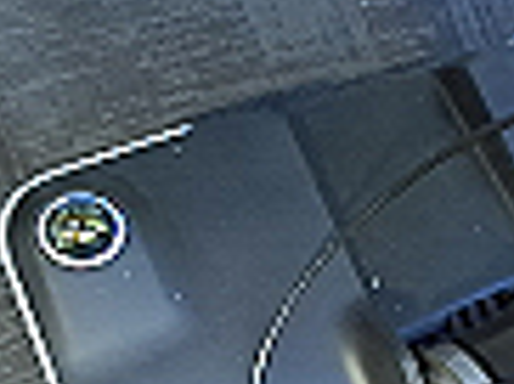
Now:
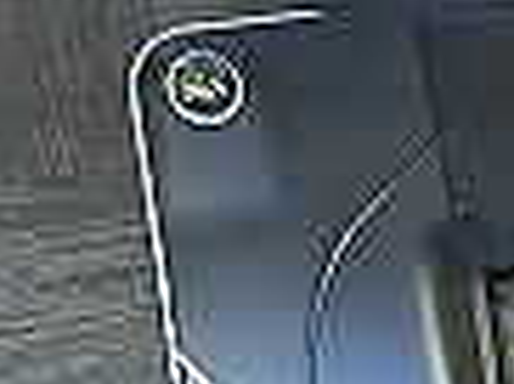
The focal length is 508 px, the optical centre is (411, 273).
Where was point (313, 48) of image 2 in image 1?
[190, 162]
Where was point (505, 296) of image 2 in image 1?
[436, 364]
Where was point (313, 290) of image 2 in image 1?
out of view
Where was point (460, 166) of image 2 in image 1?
[365, 242]
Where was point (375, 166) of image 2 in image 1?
[280, 264]
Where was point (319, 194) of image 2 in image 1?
[227, 307]
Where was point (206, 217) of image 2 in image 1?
[111, 361]
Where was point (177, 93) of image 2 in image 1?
[52, 241]
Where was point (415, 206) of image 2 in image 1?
[328, 293]
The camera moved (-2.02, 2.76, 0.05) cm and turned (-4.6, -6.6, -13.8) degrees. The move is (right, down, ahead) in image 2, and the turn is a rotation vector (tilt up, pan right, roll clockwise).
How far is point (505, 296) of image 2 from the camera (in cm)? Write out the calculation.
In image 1: (436, 364)
Lens distortion: small
Corrected for the turn = (436, 364) rotated by (4.6, 6.6, 13.8) degrees = (476, 334)
Shift in y = 334 - 296 = 38 px
Pixels from centre = 334 - 273 = 61 px
Depth = (focal length * move down - pixels from centre * move ahead) / shift = (508 * 2.76 - 61 * 0.05) / 38 = (1402.08 - 3.05) / 38 = 1399.03 / 38 = 36.8 cm
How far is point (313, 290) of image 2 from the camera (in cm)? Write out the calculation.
In image 1: out of view, so can't triangulate
Estimated depth ~ 38.6 cm
